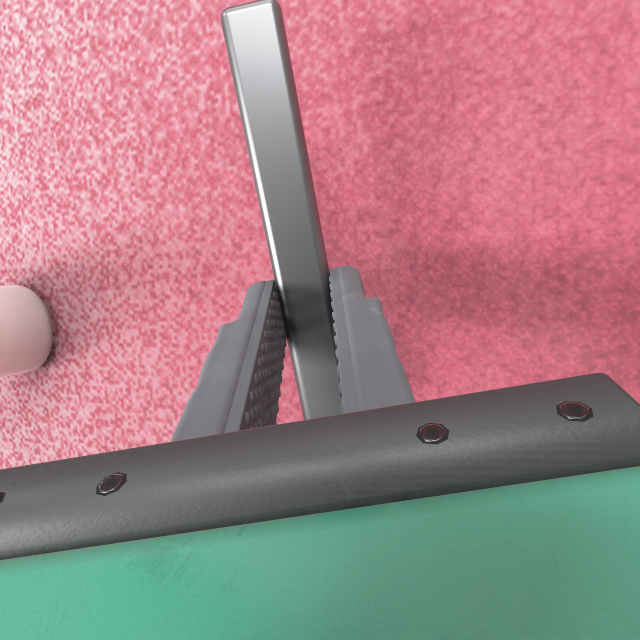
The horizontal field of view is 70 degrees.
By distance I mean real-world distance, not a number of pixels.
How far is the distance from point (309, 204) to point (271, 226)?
0.054 feet

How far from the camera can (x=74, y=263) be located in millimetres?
292

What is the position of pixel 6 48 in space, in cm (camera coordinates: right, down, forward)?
(-20.4, -17.6, 29.4)

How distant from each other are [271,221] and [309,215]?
15 millimetres

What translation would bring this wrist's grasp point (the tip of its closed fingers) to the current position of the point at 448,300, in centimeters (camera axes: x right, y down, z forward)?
(6.3, -0.1, 1.9)

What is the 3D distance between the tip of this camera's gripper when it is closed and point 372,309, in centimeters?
5.3

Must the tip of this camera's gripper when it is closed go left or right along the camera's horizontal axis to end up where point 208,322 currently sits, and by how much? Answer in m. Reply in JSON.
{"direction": "left", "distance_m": 0.058}

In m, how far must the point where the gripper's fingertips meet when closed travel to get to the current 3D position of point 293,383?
0.069

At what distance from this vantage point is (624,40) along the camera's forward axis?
170 mm

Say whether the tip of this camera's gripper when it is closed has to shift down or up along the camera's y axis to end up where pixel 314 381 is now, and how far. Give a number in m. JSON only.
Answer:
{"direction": "down", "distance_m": 0.033}

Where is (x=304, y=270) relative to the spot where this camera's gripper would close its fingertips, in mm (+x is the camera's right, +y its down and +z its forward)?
(-1, -11, -11)

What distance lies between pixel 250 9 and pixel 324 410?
149 mm

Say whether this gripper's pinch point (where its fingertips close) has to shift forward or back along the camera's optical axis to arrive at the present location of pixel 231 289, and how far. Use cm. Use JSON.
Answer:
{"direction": "forward", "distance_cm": 6.3}

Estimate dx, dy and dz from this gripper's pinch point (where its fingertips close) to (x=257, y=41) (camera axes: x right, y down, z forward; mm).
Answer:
(-17, -89, -28)

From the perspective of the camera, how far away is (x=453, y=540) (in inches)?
1.99

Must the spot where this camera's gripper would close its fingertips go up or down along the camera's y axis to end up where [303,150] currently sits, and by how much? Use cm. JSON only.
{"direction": "up", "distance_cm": 5.4}

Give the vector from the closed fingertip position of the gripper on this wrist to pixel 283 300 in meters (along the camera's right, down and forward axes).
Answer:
(-0.009, 0.000, -0.008)

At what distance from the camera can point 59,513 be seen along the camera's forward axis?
0.221 feet

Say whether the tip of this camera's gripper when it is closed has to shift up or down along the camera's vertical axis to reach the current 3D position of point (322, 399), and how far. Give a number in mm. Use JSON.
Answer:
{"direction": "down", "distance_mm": 40}

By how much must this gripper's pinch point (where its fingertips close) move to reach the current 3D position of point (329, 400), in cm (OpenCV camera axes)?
(0.9, 4.1, 0.0)
